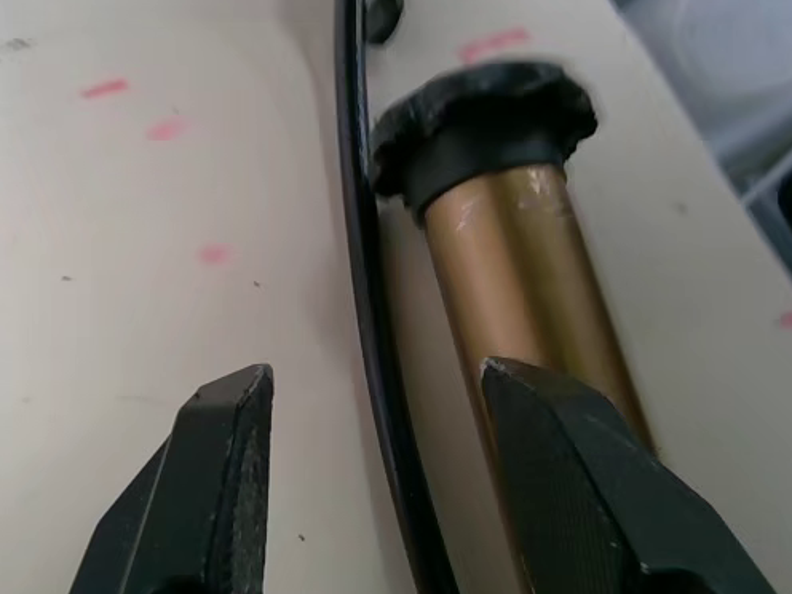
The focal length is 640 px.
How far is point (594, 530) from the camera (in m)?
0.064
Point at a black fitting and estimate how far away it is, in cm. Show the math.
Pixel: (491, 118)
Edge pixels: (374, 171), (582, 89)
Span in pixels = √((582 − 374)² + (171 − 89)²) = 224 px
Physical span ≈ 4.5 cm
Depth = focal length × physical span ÷ span in pixels = 640 × 4.5 ÷ 224 = 12.9 cm
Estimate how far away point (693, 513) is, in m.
0.062
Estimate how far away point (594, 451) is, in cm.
6.9
